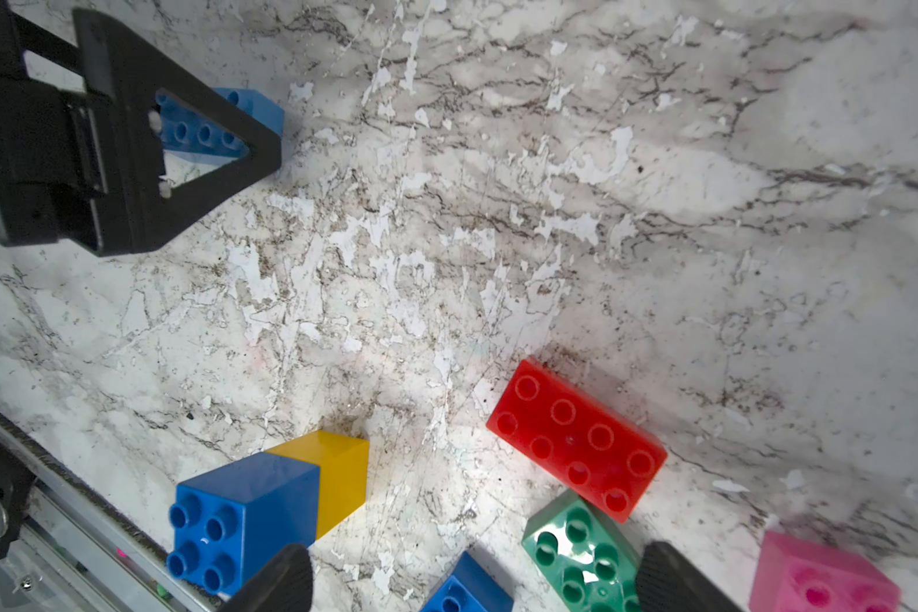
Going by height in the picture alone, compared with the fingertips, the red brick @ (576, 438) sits higher.
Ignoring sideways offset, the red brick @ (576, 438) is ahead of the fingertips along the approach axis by 6.0 cm.
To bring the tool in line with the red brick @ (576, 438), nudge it right.
